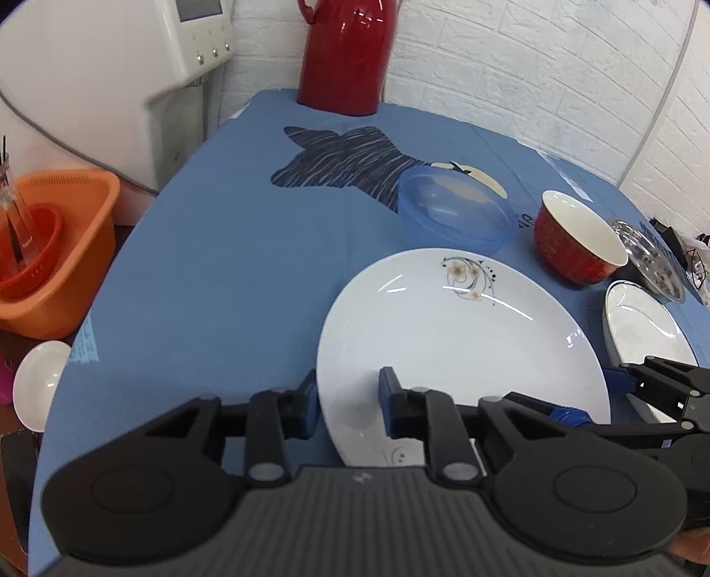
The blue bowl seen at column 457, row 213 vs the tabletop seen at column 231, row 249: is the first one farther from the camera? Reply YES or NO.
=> YES.
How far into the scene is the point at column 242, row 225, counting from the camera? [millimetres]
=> 242
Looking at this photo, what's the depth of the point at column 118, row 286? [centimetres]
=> 17.9
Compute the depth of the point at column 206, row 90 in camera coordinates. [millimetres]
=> 495
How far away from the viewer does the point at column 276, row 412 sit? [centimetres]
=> 8.7
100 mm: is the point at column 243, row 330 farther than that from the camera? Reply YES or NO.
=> YES.
